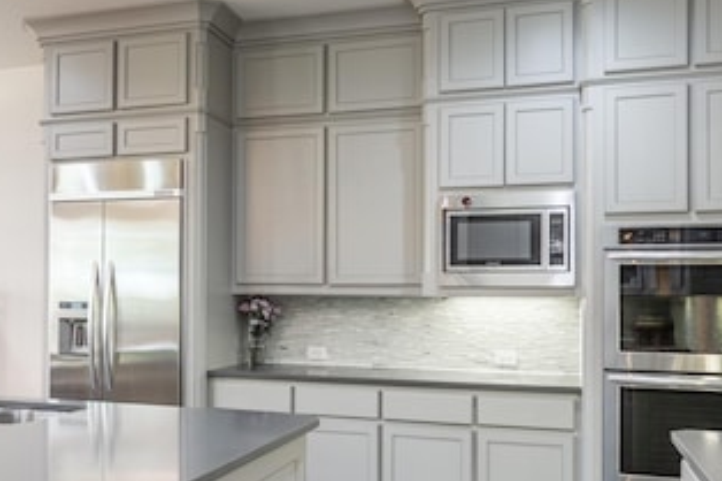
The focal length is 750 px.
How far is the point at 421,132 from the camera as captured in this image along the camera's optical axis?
425 centimetres

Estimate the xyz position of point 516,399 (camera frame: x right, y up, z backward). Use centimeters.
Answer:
(76, -80, -379)

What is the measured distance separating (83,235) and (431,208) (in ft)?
6.55

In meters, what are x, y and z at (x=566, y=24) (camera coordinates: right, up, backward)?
(1.01, 1.07, -3.90)

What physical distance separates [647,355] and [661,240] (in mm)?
538

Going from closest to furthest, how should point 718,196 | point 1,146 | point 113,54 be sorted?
point 718,196, point 113,54, point 1,146

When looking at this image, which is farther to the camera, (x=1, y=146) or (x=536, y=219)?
(x=1, y=146)

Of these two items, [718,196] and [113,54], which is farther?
[113,54]

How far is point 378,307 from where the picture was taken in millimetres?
4580

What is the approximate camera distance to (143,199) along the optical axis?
13.8 ft

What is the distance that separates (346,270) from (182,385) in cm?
112

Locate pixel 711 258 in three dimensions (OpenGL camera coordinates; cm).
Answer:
(158, -9, -357)

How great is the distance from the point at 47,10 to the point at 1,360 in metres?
2.54

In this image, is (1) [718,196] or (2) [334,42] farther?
(2) [334,42]

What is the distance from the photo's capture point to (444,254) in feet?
13.2

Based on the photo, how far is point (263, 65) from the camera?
14.8 feet

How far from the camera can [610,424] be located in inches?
143

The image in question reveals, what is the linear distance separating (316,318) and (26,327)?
2.21m

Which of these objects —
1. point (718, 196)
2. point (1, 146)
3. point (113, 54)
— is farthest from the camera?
point (1, 146)

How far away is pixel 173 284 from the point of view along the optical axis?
4121 mm

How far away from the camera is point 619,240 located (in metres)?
3.67

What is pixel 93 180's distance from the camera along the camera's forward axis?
429 centimetres

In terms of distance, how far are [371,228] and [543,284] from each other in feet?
3.28
